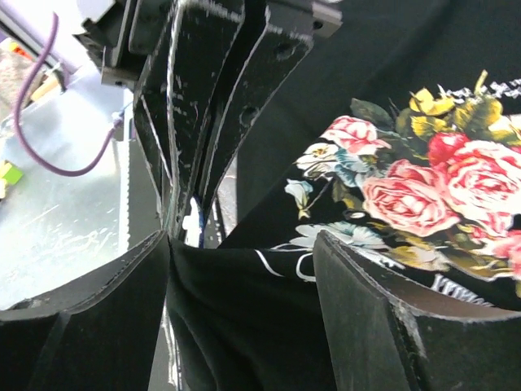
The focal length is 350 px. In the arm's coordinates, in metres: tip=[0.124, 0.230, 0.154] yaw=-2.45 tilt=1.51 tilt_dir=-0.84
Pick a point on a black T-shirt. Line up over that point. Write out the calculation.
Black T-shirt: pixel (461, 132)
Where the gripper would land: (330, 320)
Offset right in the image ≈ 0.122 m
Offset up in the image ≈ 0.119 m
Image right, in the arm's axes = (cos(yaw), sin(yaw)) = (cos(-2.45), sin(-2.45)) = (-0.770, -0.638)
Image up, in the arm's axes = (-sin(yaw), cos(yaw)) = (0.638, -0.770)
Move = offset right * image right + offset up * image up = 0.122 * (-0.770, -0.638) + 0.119 * (0.638, -0.770) = (-0.018, -0.169) m
New position = tip + move = (0.124, 0.230) + (-0.018, -0.169) = (0.106, 0.061) m
Length of the move = sqrt((-0.018)^2 + (-0.169)^2) = 0.170 m
Lined up before the move (within 0.02 m)? 0.170 >= 0.02, so no
